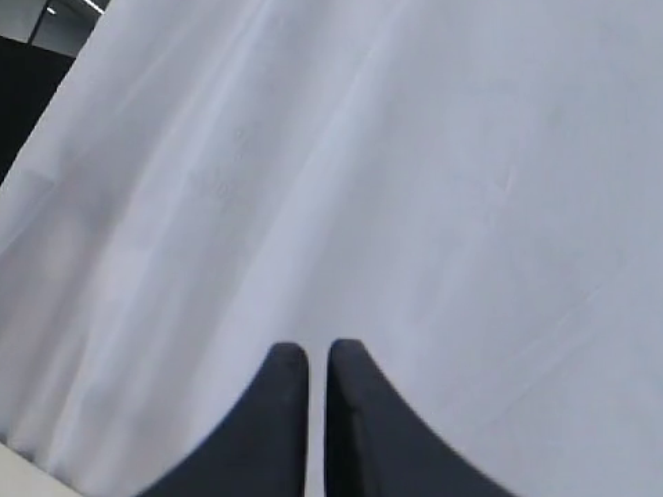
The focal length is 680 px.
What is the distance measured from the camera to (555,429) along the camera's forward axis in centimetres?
60.9

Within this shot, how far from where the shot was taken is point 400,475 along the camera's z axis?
74 millimetres

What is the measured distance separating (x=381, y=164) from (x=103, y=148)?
1.035ft

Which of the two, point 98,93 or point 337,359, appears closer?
point 337,359

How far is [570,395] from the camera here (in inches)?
23.96

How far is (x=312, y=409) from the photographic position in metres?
0.67

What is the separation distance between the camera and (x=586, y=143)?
0.63 meters

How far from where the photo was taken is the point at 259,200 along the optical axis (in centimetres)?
69.8

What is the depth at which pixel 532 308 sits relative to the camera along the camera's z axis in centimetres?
62.4

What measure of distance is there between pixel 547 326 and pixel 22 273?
1.895ft

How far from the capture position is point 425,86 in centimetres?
67.5

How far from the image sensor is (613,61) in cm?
63.2

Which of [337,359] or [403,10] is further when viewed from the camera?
[403,10]

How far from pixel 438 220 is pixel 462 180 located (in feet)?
0.15

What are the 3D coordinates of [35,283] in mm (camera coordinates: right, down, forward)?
(-345, 40, 783)

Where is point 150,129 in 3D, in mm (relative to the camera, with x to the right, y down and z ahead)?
(-200, -131, 740)

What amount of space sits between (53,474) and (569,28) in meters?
0.70

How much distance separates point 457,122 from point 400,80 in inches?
2.83

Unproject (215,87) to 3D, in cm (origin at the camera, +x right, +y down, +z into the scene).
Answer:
(-12.2, -16.8, 70.5)
